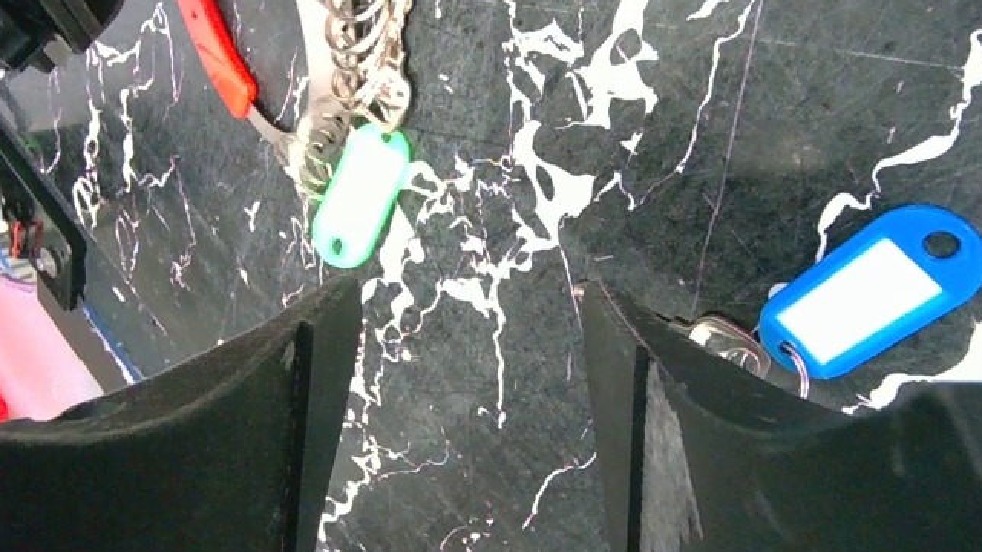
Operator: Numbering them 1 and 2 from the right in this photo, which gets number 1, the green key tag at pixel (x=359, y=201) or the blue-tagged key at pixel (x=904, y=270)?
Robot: The blue-tagged key
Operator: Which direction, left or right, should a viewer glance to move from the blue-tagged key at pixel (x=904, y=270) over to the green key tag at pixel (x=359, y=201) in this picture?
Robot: Left
